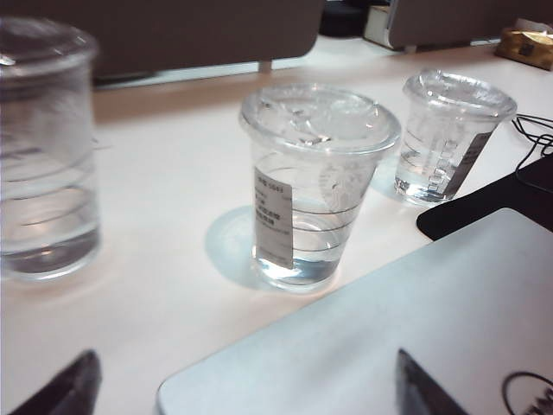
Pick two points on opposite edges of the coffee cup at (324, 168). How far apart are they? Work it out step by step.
Actual size ≈ 12.0 cm
Endpoints: (316, 86), (335, 263)
Size in the image = √((335 - 316)² + (263 - 86)²) = 178 px
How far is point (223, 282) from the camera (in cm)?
28.1
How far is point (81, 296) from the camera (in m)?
0.26
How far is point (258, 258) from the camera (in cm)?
27.8
